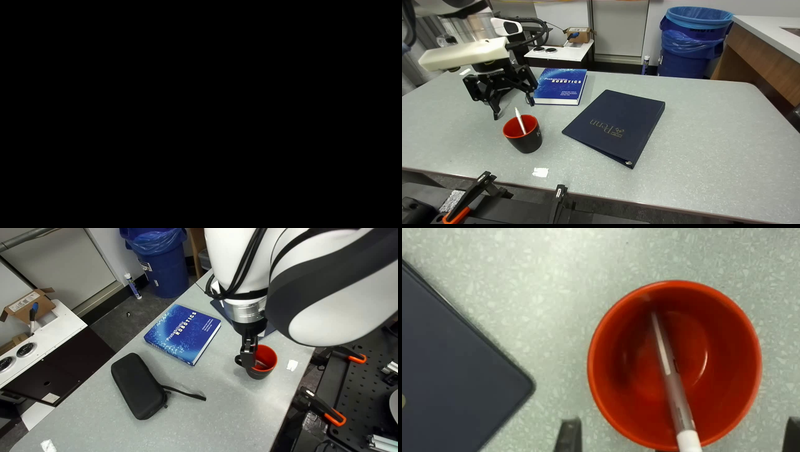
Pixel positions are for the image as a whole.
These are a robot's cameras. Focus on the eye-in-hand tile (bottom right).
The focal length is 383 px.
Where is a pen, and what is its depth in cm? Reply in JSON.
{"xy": [676, 393], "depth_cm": 22.9}
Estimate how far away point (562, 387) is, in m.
0.301
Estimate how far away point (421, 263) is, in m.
0.293
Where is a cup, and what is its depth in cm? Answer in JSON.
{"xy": [611, 365], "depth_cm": 25.5}
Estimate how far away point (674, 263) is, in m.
0.275
